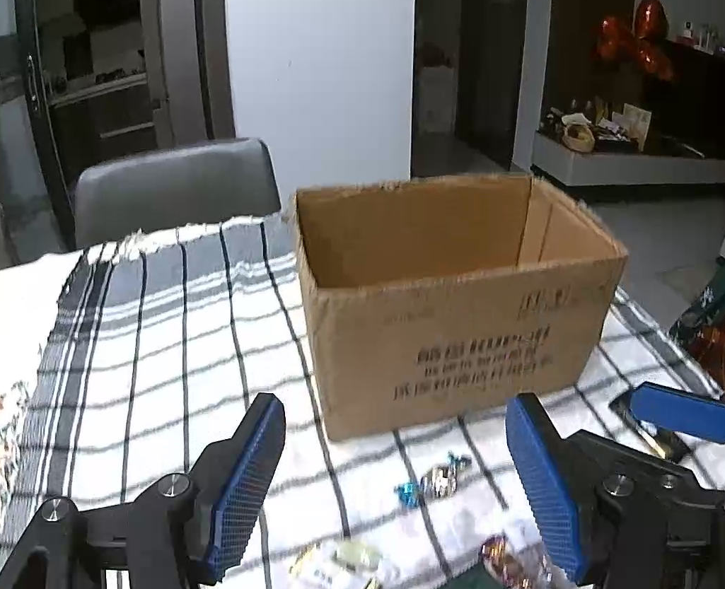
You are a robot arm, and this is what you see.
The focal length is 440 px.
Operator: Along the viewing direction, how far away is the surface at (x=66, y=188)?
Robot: 131.9 centimeters.
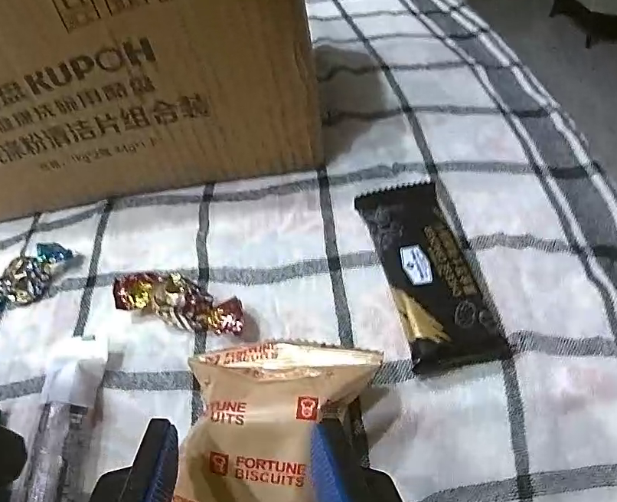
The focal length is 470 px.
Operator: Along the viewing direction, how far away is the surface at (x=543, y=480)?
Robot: 13.5 centimeters.
